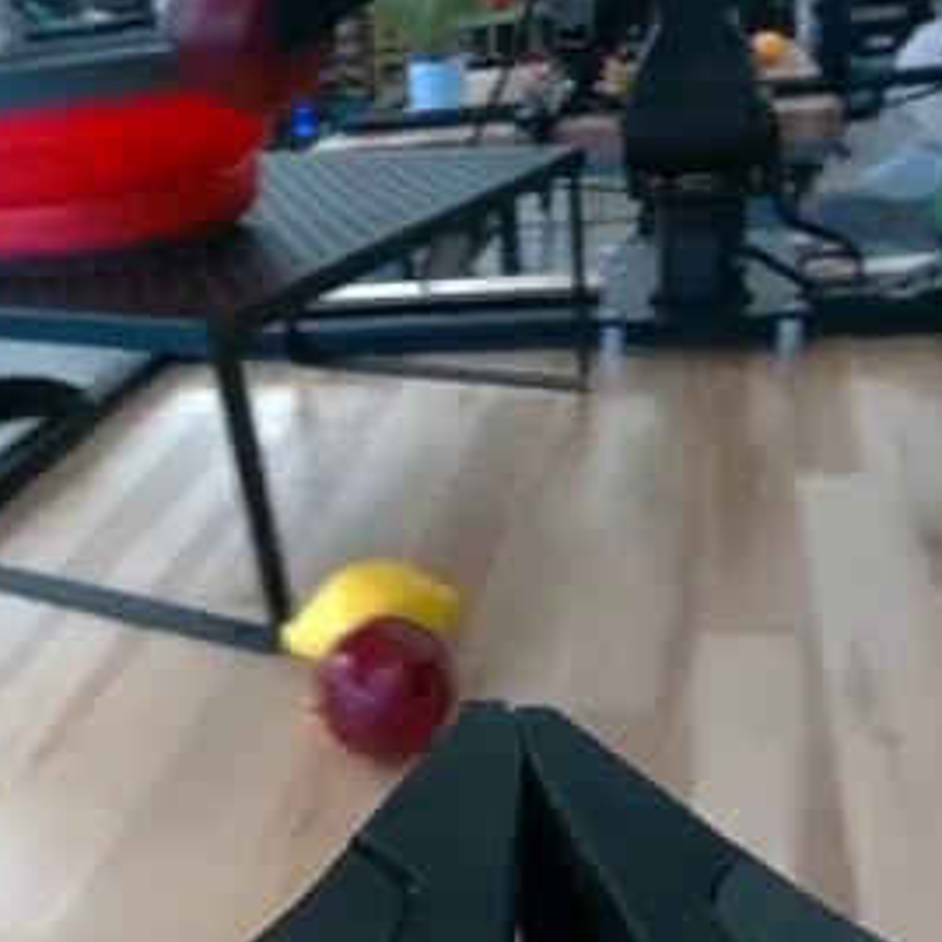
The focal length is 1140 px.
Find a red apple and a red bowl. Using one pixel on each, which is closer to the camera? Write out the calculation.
Red apple: pixel (383, 674), depth ≈ 36.9 cm
Red bowl: pixel (71, 155), depth ≈ 42.9 cm
Compare the depths: 36.9 < 42.9
Closer to the camera: red apple
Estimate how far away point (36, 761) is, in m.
0.409
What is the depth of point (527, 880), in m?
0.089
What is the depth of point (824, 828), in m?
0.332
